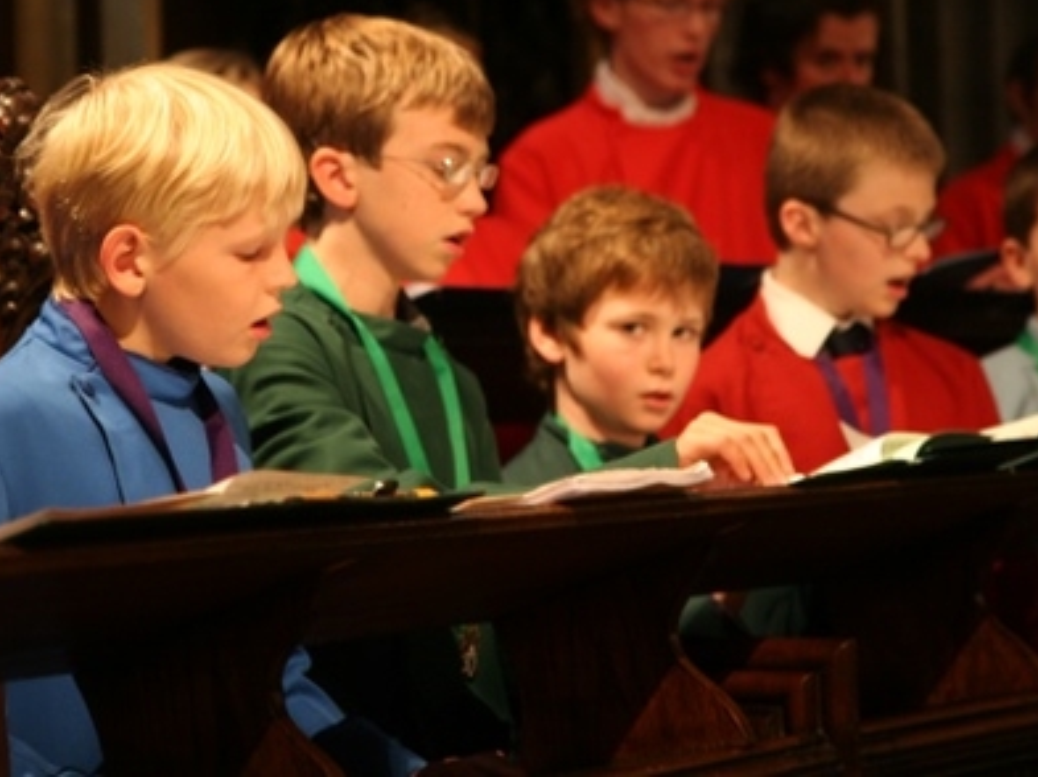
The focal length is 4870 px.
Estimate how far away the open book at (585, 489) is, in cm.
539.8
